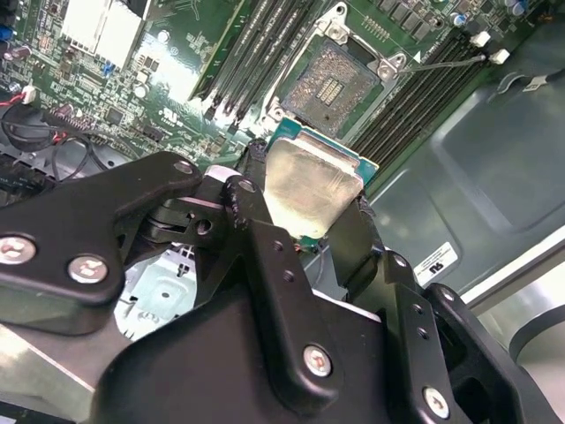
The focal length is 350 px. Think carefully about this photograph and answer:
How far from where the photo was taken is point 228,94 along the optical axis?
0.27m

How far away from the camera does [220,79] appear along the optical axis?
0.26 meters

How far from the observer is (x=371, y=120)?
0.916ft

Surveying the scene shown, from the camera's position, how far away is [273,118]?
275mm

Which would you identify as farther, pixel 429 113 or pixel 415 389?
pixel 429 113

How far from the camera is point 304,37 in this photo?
0.802 feet

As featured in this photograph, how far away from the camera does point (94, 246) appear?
64 mm

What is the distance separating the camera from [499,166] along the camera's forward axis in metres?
0.22

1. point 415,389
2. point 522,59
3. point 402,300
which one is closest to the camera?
point 415,389

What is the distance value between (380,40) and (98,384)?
26.1cm

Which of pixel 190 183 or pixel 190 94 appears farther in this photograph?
pixel 190 94

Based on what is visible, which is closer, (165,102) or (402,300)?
(402,300)

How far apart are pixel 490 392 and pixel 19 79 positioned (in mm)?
342

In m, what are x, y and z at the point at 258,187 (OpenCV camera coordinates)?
(-0.007, -0.007, 0.116)

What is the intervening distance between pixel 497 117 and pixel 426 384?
0.23m

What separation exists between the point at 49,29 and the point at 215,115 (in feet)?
0.42

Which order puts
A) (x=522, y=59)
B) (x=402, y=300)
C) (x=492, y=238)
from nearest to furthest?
(x=402, y=300), (x=492, y=238), (x=522, y=59)

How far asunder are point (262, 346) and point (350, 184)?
93 mm

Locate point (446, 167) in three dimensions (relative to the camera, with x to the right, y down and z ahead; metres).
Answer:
(0.121, -0.032, 0.256)

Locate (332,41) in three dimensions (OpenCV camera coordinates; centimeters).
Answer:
(3.6, -11.9, 24.5)

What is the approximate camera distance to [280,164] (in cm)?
14.0

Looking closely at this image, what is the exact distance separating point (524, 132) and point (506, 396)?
18.6cm

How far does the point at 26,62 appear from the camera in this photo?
0.845 feet
